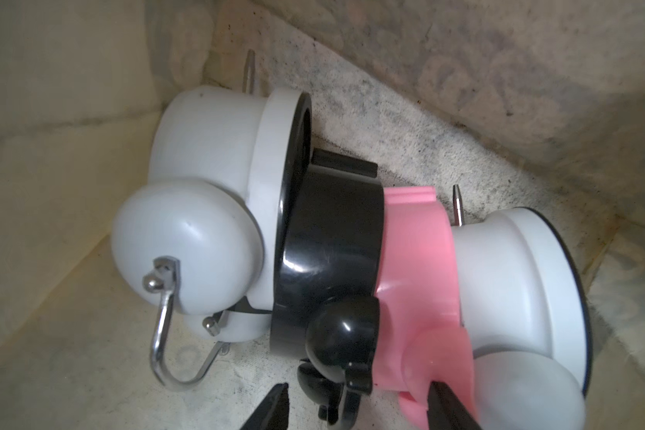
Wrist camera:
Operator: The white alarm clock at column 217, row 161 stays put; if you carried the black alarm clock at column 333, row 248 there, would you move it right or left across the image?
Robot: left
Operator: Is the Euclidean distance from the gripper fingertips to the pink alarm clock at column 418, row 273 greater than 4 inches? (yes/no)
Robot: no
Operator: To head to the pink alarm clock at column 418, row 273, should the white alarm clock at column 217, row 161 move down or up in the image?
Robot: down
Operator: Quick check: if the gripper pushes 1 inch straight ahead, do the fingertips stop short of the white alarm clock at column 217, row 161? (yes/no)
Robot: yes
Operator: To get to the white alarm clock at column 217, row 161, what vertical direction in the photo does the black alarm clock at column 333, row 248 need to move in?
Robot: up
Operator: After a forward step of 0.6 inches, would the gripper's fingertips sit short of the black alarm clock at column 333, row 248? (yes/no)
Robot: yes
